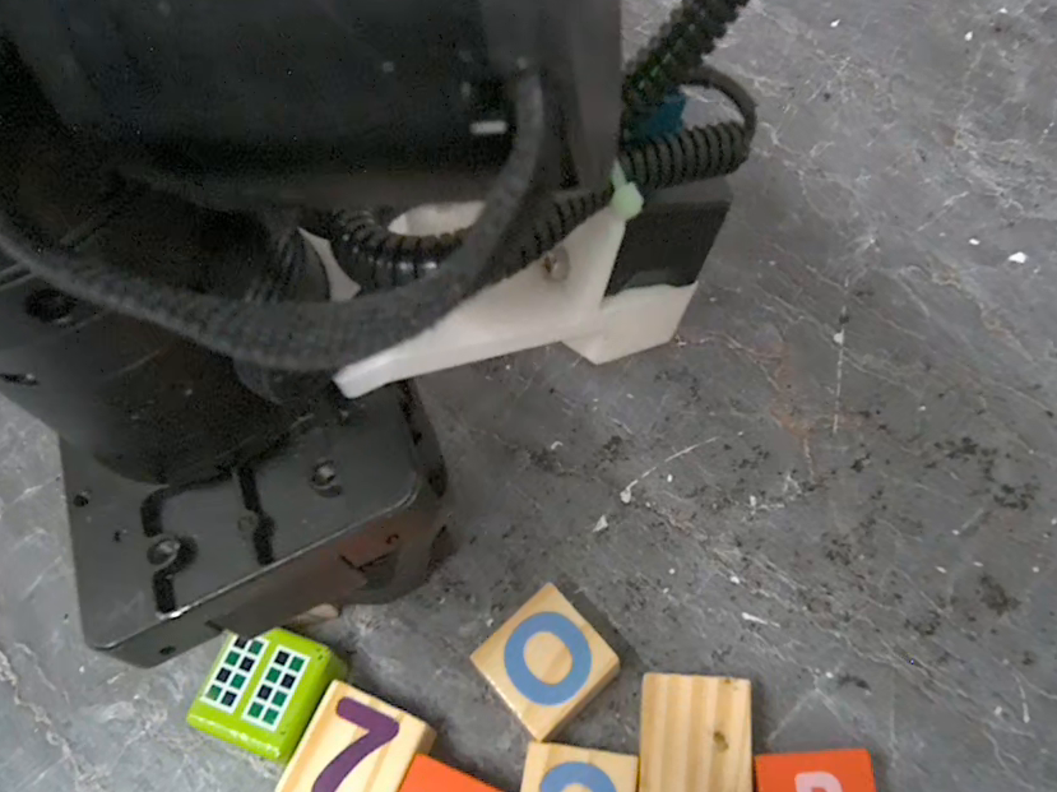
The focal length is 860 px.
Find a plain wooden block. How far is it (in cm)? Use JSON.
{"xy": [692, 714], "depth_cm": 22.9}
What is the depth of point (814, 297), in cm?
30.9
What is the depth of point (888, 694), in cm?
24.5
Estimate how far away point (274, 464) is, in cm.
16.5
